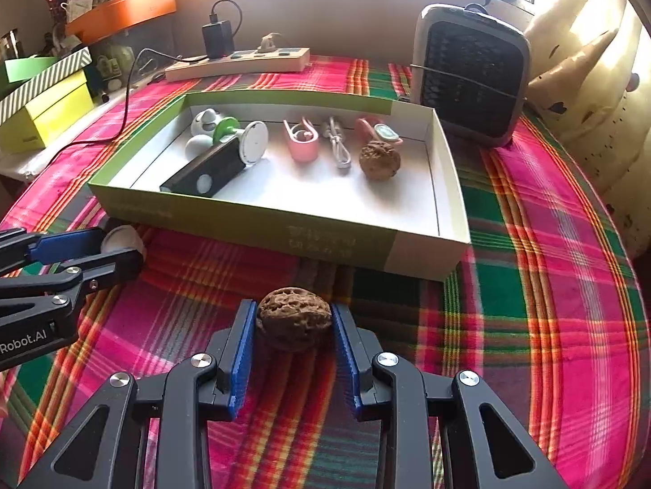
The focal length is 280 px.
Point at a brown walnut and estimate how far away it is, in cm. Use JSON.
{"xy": [295, 319], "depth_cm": 10.3}
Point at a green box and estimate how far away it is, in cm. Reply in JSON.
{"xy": [248, 216], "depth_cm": 13.3}
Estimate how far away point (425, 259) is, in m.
0.12
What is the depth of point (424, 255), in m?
0.12
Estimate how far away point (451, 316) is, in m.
0.12
